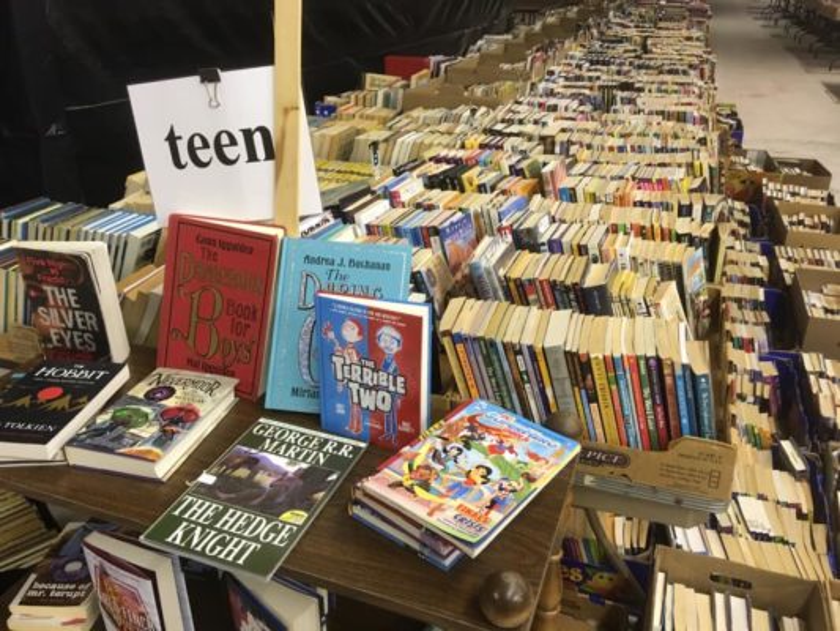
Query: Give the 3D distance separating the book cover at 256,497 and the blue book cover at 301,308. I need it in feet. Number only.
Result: 1.0
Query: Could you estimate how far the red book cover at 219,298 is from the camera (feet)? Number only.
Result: 4.9
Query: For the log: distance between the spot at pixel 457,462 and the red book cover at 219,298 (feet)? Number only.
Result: 1.5
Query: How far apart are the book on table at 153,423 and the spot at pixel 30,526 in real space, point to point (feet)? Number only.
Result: 2.2
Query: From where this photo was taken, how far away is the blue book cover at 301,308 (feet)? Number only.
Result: 4.7
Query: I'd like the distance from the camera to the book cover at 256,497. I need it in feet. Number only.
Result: 4.2
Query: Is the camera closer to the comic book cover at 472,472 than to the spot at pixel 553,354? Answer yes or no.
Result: yes
